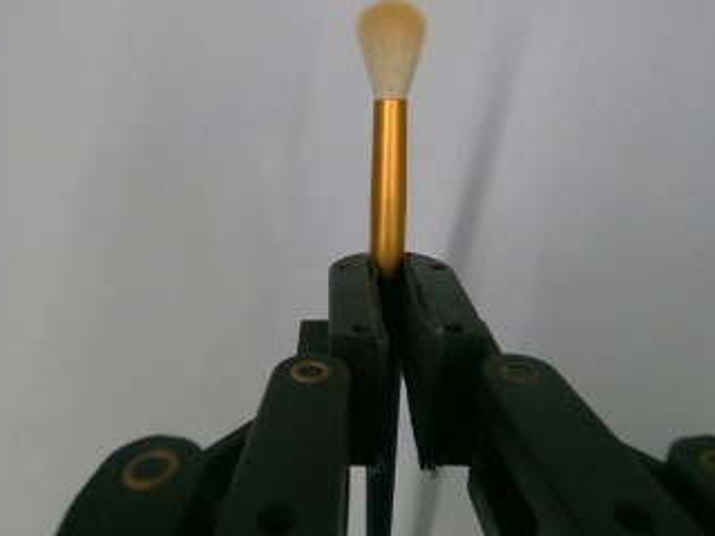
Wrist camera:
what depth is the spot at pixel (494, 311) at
16.2 cm.
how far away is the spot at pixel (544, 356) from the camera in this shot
15.9 cm.
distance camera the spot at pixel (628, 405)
15.3 cm.
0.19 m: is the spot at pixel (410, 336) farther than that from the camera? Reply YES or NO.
NO.
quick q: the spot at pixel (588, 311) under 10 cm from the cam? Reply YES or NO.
NO.
